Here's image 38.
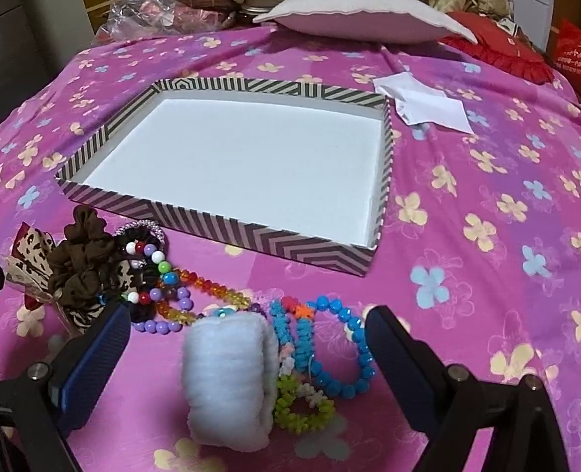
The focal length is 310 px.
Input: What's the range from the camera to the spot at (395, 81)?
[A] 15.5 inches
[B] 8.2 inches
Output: A
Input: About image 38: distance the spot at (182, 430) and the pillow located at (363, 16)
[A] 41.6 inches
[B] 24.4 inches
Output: B
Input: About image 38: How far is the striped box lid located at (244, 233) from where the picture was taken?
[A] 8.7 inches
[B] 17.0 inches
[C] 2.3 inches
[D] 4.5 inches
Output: A
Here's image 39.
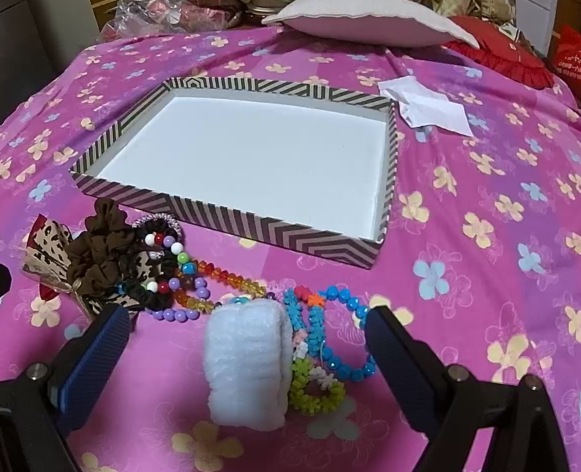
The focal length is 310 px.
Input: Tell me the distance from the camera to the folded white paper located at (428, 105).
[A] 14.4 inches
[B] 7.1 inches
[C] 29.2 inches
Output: A
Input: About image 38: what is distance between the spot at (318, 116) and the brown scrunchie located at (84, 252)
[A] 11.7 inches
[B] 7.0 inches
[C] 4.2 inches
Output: A
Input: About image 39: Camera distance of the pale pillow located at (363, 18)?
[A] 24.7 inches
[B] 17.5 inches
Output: B
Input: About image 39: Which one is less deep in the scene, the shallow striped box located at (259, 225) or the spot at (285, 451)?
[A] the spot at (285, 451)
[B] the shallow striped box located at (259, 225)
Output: A
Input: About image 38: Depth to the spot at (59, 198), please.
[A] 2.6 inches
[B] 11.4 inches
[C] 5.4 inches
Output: B
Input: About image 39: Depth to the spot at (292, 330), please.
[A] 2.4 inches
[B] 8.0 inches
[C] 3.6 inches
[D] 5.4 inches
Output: B
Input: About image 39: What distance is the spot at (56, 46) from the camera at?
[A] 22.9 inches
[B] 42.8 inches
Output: B
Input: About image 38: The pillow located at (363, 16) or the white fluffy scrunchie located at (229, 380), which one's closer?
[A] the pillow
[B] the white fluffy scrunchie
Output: B
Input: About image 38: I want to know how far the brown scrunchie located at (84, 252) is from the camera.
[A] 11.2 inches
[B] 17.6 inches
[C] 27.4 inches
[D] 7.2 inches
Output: D
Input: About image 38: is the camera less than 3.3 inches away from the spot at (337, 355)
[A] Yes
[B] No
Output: B
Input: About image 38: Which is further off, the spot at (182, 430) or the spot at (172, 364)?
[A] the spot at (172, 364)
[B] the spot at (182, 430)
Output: A
